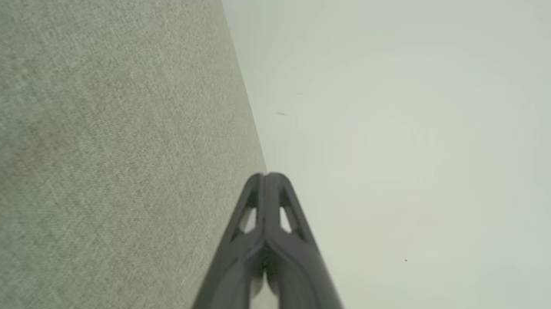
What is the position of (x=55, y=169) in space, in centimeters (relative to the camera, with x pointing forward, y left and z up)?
(13.1, 7.9, -0.6)

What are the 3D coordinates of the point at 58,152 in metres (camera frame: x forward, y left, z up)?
(0.133, 0.080, 0.001)

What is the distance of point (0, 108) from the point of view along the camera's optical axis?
0.110m

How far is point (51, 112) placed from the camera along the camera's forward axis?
13.0 cm

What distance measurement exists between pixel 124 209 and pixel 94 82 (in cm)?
5.9

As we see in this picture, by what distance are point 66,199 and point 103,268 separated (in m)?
0.037

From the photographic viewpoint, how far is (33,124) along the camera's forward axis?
12.2cm

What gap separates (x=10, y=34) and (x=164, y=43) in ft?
0.367

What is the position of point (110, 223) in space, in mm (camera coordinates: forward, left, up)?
(161, 73, -30)

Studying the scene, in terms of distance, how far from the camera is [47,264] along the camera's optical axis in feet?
0.416

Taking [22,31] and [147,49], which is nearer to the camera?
[22,31]

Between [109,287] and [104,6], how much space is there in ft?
0.410

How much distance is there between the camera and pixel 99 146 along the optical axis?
0.511 feet

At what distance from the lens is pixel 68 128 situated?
0.452ft

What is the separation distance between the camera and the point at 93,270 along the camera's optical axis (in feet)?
0.490

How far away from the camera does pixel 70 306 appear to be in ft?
0.448

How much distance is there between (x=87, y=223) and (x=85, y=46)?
0.073 meters

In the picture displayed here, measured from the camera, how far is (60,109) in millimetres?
134
